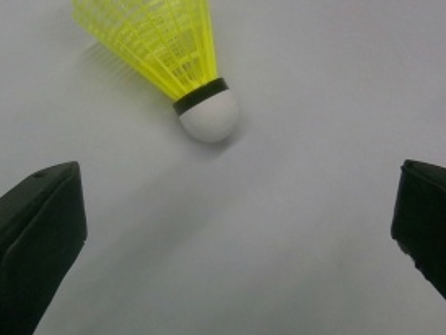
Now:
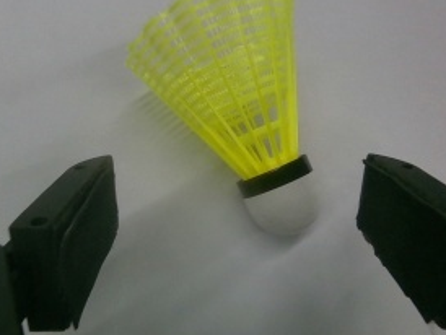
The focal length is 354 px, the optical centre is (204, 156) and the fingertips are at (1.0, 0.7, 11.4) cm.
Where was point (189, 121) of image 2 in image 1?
[129, 59]
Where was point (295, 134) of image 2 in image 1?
[212, 61]
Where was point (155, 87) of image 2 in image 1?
[98, 34]
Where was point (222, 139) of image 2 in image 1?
[156, 70]
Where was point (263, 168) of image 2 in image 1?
[189, 89]
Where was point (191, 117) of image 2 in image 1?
[129, 56]
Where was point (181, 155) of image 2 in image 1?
[128, 91]
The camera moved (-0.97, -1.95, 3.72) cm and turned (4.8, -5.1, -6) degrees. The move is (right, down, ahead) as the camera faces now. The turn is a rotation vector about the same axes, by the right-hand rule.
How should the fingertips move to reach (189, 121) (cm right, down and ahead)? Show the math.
Same point in image 1: (129, 59)
Lens distortion: small
With the camera's turn undone = (129, 59) rotated by (-4.8, 5.1, 6) degrees = (171, 86)
Shift in y = 86 - 121 = -35 px
Pixels from centre = 86 - 156 = -70 px
Depth = (focal length · move down - pixels from centre · move ahead) / shift = (354 · (-1.95) - (-70) · 3.72) / (-35) = (-690.3 - (-260.4)) / (-35) = -429.9 / (-35) = 12.3 cm
Right of the camera = (x - centre x) · depth / focal length = (189 - 204) · 12.3 / 354 = -0.5 cm
Down from the camera = (y - centre y) · depth / focal length = (121 - 156) · 12.3 / 354 = -1.2 cm
From the fingertips = (right, down, depth) - fingertips = (-0.5, -1.2, 12.3) - (1.0, 0.7, 11.4) = (-1.5, -1.9, 0.9) cm
Between the fingers? maybe
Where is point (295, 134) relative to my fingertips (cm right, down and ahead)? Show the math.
Same point in image 1: (212, 61)
Lens distortion: small
With the camera's turn undone = (212, 61) rotated by (-4.8, 5.1, 6) degrees = (251, 95)
Shift in x = 251 - 295 = -44 px
Pixels from centre = 251 - 204 = 47 px
Depth = (focal length · move right - pixels from centre · move ahead) / shift = (354 · (-0.97) - 47 · 3.72) / (-44) = (-343.38 - 174.84) / (-44) = -518.22 / (-44) = 11.8 cm
Right of the camera = (x - centre x) · depth / focal length = (295 - 204) · 11.8 / 354 = 3.0 cm
Down from the camera = (y - centre y) · depth / focal length = (134 - 156) · 11.8 / 354 = -0.7 cm
From the fingertips = (right, down, depth) - fingertips = (3.0, -0.7, 11.8) - (1.0, 0.7, 11.4) = (2.0, -1.4, 0.4) cm
Between the fingers? maybe
